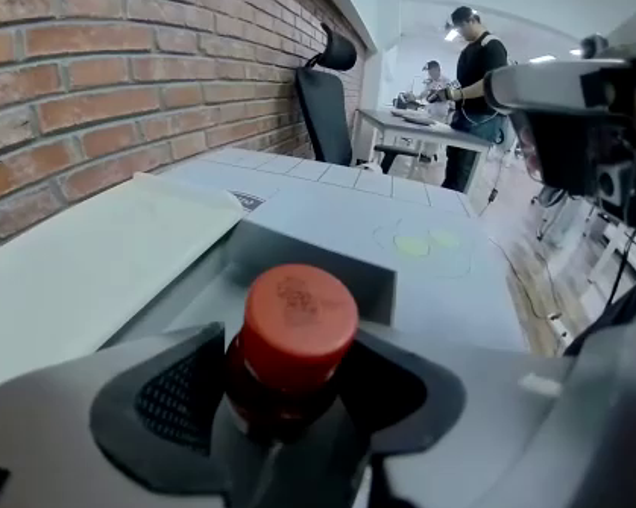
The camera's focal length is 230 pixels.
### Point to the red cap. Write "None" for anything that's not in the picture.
x=299, y=334

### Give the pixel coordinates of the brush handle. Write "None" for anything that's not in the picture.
None

